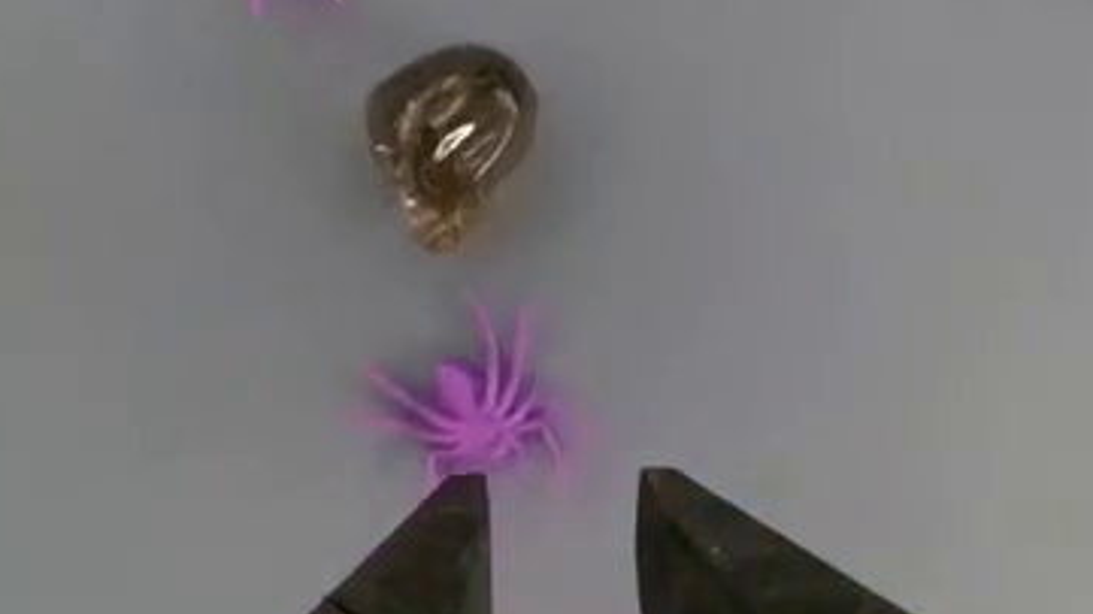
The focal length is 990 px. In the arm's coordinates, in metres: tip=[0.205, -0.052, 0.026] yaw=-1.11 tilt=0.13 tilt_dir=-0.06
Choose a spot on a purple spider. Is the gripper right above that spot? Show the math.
Purple spider: at (482, 415)
Going straight down, the gripper lands at: (521, 446)
Gap right in the image ≈ -0.005 m
Gap up in the image ≈ 0.005 m
Image right, in the arm's axes = (cos(yaw), sin(yaw)) = (cos(-1.11), sin(-1.11)) = (0.445, -0.896)
Image up, in the arm's axes = (-sin(yaw), cos(yaw)) = (0.896, 0.445)
Move = gap right × image right + gap up × image up = -0.005 × (0.445, -0.896) + 0.005 × (0.896, 0.445) = (0.002, 0.007) m
New position = tip + move = (0.205, -0.052) + (0.002, 0.007) = (0.207, -0.045) m
Length of the move = √(0.002² + 0.007²) = 0.007 m
Lined up (within 0.02 m)? 0.007 < 0.02, so yes
